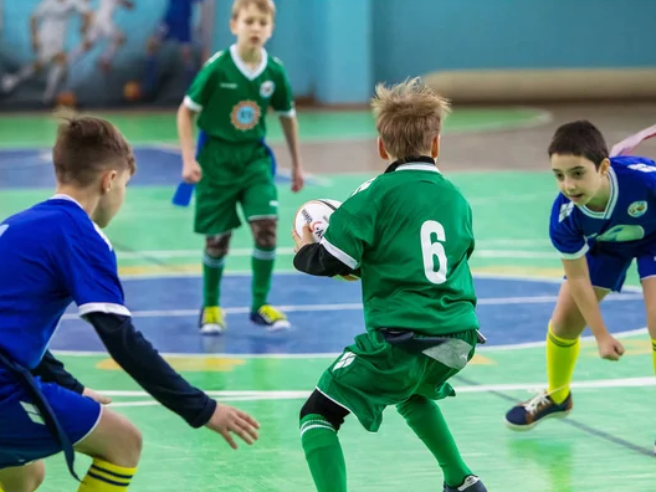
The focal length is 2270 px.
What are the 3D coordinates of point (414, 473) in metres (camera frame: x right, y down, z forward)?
(0.34, 0.90, 8.92)

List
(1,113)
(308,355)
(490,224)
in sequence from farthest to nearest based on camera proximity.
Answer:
(1,113) → (490,224) → (308,355)

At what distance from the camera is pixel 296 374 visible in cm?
1178

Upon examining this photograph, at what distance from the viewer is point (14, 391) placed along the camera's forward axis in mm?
6284

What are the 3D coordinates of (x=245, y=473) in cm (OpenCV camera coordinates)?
(-33, 90, 895)

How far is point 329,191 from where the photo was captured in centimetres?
2337

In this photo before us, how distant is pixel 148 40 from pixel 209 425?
3835 centimetres

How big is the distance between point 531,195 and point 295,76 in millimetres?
22567

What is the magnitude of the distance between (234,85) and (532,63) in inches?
1299

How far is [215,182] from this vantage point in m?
13.9

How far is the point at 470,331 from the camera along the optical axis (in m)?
7.46

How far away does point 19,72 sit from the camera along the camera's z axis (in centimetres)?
4373

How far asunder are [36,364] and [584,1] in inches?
1593

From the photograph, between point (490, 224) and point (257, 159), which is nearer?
point (257, 159)

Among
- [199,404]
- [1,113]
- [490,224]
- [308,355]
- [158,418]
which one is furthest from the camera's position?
[1,113]

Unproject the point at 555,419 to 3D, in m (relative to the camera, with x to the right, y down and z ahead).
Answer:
(1.04, 0.79, 10.33)

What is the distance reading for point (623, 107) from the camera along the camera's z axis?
4224 cm

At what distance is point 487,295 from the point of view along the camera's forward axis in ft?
49.8

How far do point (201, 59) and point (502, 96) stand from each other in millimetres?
5966

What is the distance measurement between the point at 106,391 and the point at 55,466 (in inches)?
79.4

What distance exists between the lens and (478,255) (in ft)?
57.8

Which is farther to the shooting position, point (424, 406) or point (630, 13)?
point (630, 13)

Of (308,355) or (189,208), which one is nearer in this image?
(308,355)
